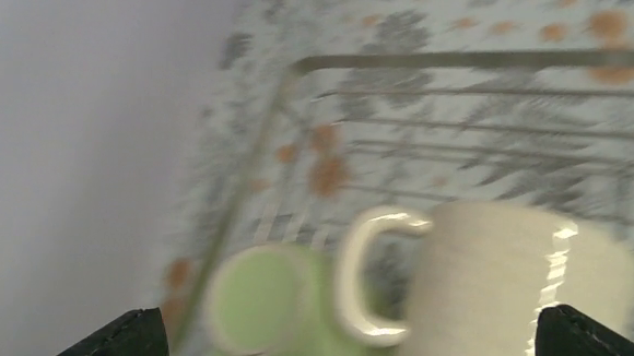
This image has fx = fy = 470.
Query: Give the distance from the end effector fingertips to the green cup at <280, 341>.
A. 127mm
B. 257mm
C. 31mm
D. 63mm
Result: A.
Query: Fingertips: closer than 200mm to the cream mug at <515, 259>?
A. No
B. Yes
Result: B.
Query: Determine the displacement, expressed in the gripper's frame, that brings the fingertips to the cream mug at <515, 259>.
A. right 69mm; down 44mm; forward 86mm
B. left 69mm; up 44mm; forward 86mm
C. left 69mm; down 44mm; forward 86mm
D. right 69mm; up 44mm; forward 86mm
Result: A.
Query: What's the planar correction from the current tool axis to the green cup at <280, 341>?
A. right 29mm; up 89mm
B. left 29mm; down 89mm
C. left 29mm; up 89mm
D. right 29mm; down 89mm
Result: B.
